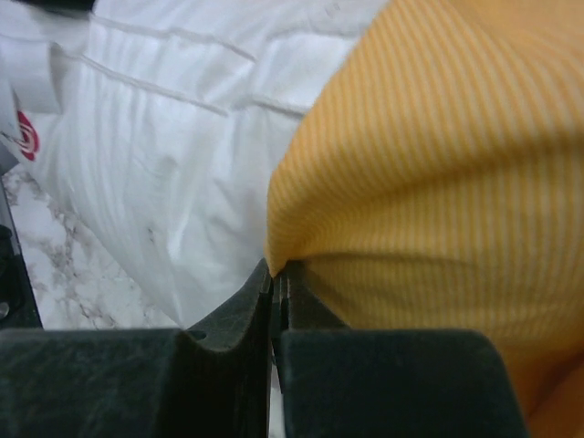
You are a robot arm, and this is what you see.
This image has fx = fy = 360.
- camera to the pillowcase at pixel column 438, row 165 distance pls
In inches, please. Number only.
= 3.6
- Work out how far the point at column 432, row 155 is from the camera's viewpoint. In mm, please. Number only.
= 89
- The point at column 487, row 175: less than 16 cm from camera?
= yes
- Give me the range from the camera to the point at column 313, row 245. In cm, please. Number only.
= 12.6
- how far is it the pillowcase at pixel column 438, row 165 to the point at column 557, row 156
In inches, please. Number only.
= 1.0
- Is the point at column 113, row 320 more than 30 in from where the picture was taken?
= no
